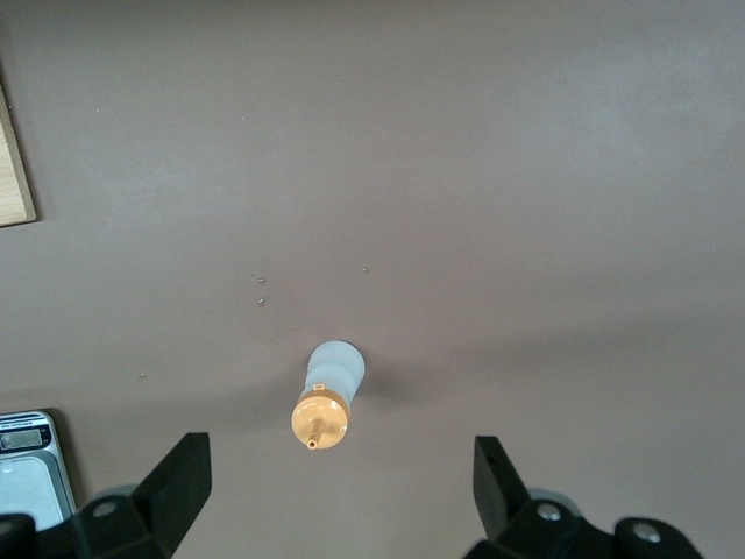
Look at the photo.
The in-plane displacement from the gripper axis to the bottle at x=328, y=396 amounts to 0.030 m to the left and 0.078 m down.
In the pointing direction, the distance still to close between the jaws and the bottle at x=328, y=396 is 0.252 m.
